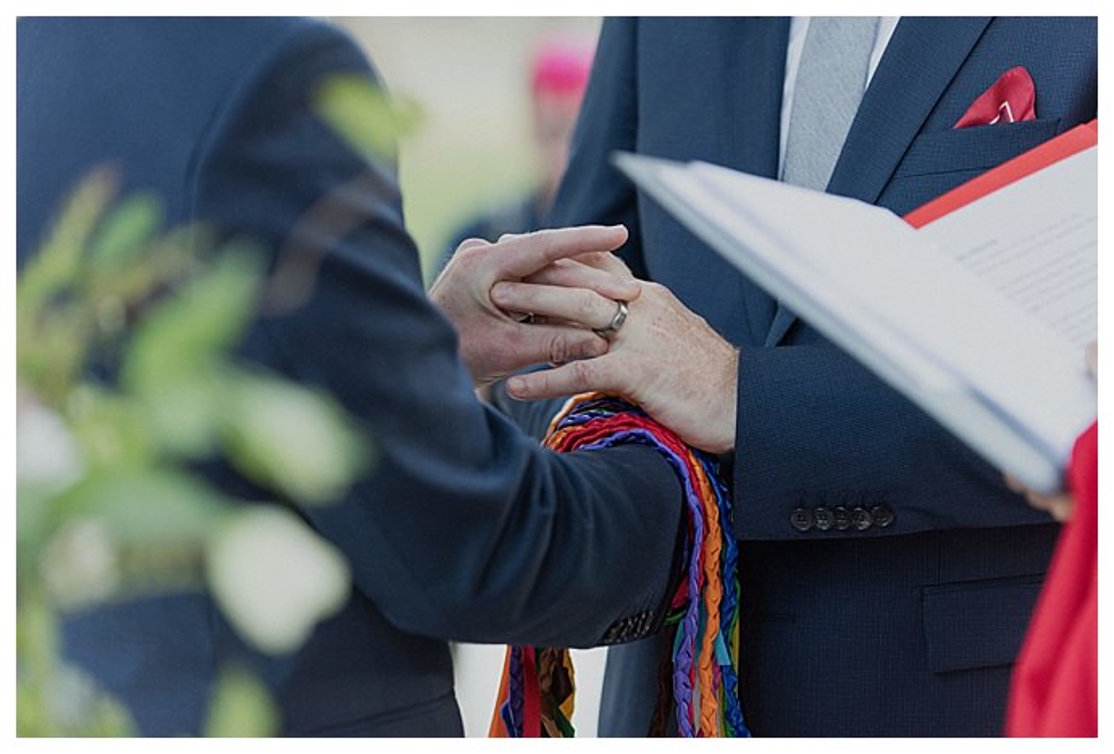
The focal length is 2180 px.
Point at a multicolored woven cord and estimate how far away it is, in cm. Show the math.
Pixel: (690, 606)
Edge pixels: (651, 728), (667, 431)
Apparent span = √((667 − 651)² + (728 − 431)²) = 297 px
Physical span ≈ 21.3 cm
Depth = focal length × physical span ÷ apparent span = 2180 × 21.3 ÷ 297 = 156.3 cm
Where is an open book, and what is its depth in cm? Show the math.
Pixel: (929, 291)
Edge pixels: (619, 155), (1093, 383)
Apparent span = √((1093 − 619)² + (383 − 155)²) = 526 px
Physical span ≈ 29.0 cm
Depth = focal length × physical span ÷ apparent span = 2180 × 29.0 ÷ 526 = 120.2 cm
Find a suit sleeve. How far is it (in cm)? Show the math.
Pixel: (418, 399)
Edge pixels: (234, 99), (583, 641)
Apparent span = √((583 − 234)² + (641 − 99)²) = 645 px
Physical span ≈ 39.6 cm
Depth = focal length × physical span ÷ apparent span = 2180 × 39.6 ÷ 645 = 133.8 cm
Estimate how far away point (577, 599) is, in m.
1.423
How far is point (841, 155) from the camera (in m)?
1.691
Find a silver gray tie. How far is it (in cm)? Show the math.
Pixel: (827, 96)
Edge pixels: (801, 184), (848, 18)
Apparent span = √((848 − 801)² + (184 − 18)²) = 173 px
Physical span ≈ 13.9 cm
Depth = focal length × physical span ÷ apparent span = 2180 × 13.9 ÷ 173 = 175.2 cm
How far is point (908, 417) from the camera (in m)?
1.557
